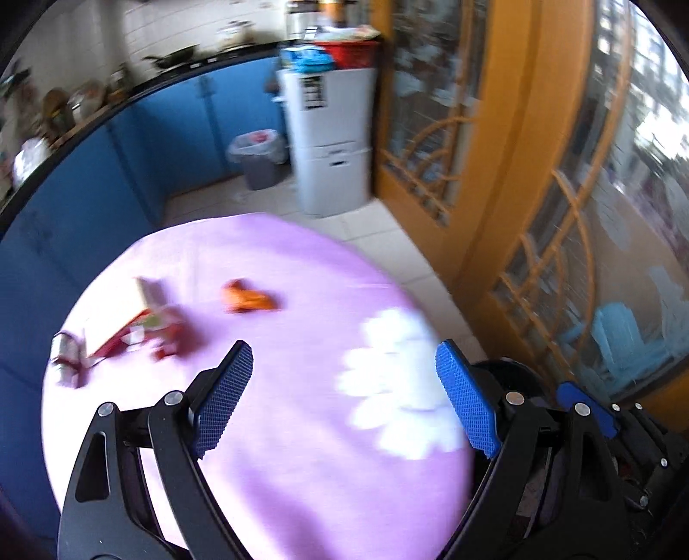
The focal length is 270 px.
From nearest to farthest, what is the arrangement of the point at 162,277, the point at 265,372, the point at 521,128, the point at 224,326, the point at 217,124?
the point at 265,372 → the point at 224,326 → the point at 162,277 → the point at 521,128 → the point at 217,124

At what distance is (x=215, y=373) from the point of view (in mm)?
81

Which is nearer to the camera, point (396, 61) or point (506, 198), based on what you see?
point (506, 198)

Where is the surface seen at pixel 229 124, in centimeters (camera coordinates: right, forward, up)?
(-66.1, 123.7, 88.4)

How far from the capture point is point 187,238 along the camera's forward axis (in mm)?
314

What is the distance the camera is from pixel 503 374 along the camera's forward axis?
349 millimetres

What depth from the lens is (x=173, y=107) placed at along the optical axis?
1.001 meters

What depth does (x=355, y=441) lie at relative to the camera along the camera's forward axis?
0.175m

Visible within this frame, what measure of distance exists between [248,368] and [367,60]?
1056 millimetres

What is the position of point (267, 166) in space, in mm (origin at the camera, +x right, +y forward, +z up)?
(-424, 1322, 608)

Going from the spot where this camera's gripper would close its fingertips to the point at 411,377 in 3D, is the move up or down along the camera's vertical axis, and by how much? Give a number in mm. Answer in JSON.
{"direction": "down", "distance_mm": 48}

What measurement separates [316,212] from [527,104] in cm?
101.4

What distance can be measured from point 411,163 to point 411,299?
85.3cm

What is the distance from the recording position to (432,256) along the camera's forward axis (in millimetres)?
1013

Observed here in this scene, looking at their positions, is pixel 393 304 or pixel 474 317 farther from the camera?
pixel 474 317

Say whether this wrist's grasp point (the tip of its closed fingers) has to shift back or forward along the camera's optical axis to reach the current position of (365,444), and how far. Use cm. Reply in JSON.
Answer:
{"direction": "forward", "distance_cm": 4.3}

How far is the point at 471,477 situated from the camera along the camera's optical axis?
152 mm

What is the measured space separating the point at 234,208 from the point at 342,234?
2.133ft

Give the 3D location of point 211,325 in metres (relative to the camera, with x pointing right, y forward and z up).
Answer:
(-0.134, 0.240, -0.048)

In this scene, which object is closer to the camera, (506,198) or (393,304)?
(393,304)

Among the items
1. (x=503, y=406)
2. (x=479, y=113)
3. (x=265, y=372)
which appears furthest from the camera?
(x=479, y=113)

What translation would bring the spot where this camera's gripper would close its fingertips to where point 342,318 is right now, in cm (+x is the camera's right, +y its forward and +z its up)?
(-0.2, 11.1, -0.3)

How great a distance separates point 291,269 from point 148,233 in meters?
1.288

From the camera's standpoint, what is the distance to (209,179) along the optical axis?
1448 mm

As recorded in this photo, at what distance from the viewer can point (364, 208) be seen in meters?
1.291

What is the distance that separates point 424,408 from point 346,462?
2.98 inches

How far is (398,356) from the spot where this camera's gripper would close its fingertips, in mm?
103
